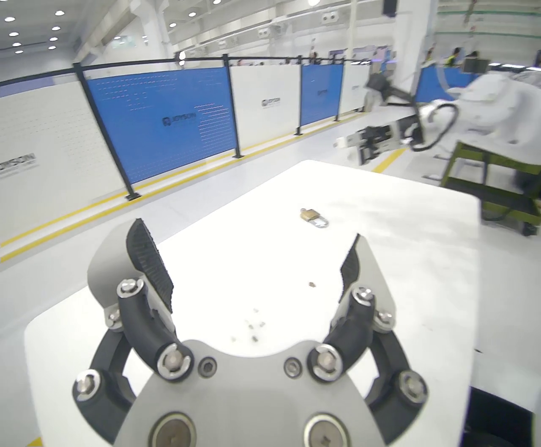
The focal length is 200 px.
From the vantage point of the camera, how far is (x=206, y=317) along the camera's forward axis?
12.86 inches

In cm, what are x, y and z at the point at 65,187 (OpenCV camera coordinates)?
(-163.7, -32.4, 164.7)

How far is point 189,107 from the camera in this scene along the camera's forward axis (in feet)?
6.90

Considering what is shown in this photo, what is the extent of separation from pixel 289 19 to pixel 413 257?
601.6 centimetres

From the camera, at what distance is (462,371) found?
237 millimetres

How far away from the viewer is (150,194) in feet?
6.91

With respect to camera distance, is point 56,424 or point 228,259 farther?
point 228,259

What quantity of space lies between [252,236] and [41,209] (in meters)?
2.11

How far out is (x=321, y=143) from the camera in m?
3.15

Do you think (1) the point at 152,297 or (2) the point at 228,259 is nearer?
(1) the point at 152,297

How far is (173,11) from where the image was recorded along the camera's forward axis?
12.568 feet

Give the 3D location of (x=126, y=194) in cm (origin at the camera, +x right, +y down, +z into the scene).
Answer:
(-135.2, -32.6, 206.5)

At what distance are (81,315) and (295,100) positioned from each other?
12.127 ft

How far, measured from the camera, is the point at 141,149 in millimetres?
1946

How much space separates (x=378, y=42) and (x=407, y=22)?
0.66 m

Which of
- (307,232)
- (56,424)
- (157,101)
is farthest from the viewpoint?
(157,101)

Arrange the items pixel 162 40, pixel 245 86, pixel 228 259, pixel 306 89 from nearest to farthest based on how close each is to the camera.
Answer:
pixel 228 259, pixel 245 86, pixel 306 89, pixel 162 40

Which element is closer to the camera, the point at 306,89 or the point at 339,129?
the point at 306,89

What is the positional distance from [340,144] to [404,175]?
2.17 meters

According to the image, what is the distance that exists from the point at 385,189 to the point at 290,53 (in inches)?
220.22

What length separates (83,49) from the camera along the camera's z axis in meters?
3.30

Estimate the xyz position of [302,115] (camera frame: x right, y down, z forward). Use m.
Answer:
(0.806, -1.894, 3.449)

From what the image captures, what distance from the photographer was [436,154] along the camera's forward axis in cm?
241.0
